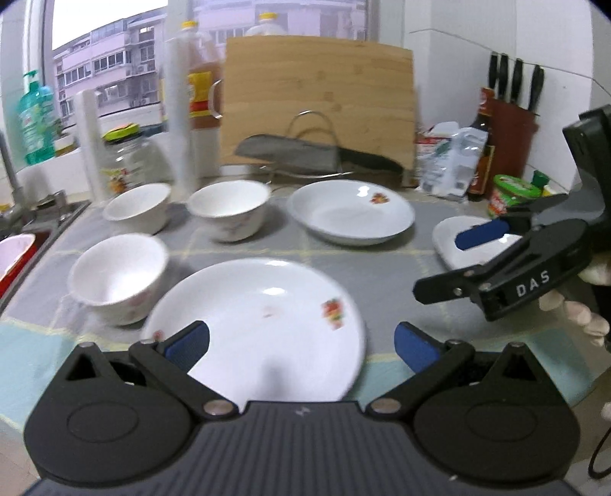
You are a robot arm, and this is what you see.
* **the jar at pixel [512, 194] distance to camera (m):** 0.401
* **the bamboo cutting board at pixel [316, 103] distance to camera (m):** 0.446
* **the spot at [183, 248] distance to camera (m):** 0.355
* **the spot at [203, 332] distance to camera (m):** 0.129
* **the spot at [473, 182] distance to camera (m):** 0.489
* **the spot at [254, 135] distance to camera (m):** 0.448
